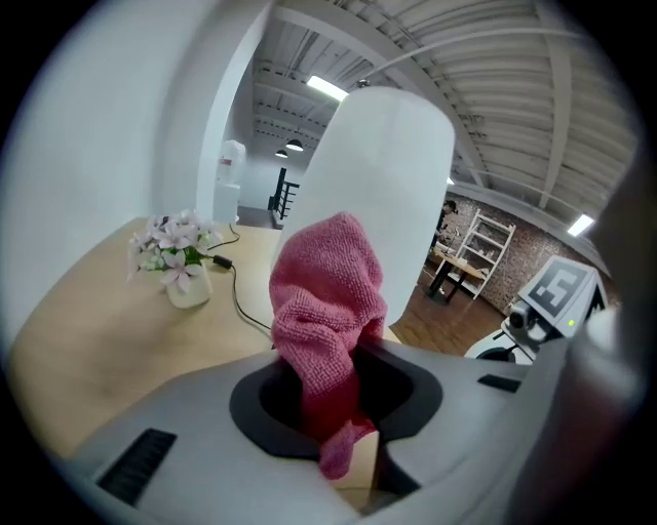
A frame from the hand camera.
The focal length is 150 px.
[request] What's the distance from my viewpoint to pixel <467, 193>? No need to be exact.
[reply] 129 inches
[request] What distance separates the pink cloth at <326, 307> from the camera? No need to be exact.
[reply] 3 inches
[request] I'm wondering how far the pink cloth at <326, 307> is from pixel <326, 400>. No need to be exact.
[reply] 2 inches
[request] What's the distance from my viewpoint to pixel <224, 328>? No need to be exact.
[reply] 10 inches
